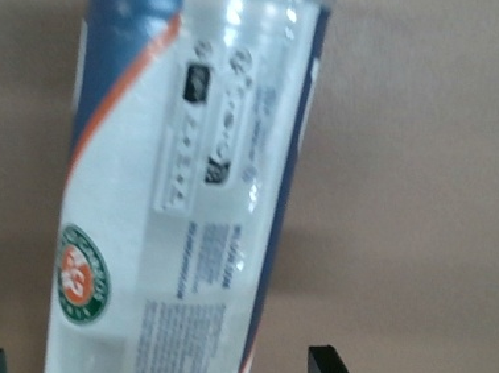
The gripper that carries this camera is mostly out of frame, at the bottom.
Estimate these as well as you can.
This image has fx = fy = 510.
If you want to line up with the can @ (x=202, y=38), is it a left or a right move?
Right.
